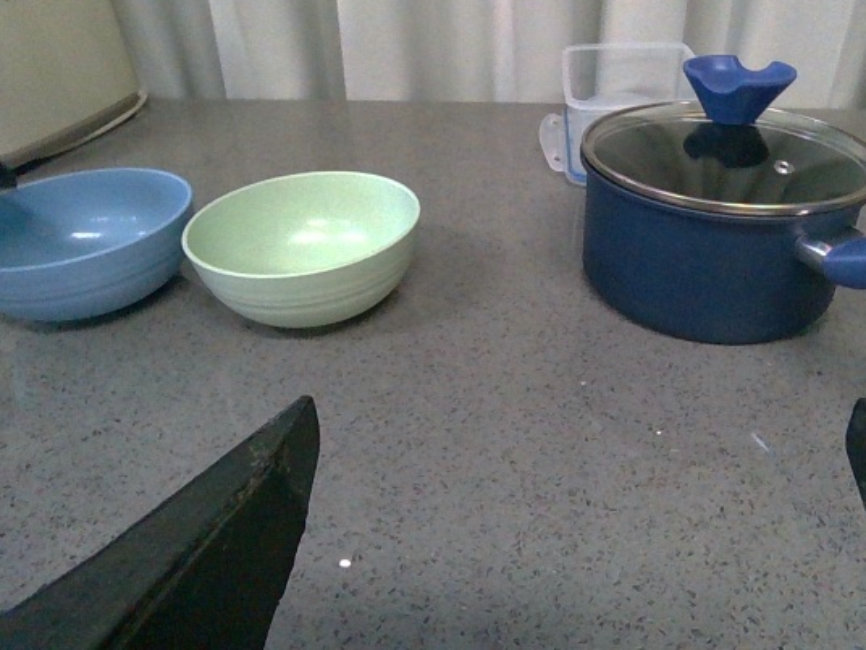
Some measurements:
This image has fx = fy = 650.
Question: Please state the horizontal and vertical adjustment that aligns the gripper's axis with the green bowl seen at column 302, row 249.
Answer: 150mm to the left and 130mm down

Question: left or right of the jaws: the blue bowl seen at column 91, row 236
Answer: Left

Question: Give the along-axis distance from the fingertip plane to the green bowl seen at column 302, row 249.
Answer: 294mm

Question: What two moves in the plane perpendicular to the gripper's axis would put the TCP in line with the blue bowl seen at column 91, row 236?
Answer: 297mm to the left and 127mm down

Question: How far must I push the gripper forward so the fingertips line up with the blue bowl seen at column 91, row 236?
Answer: 307mm

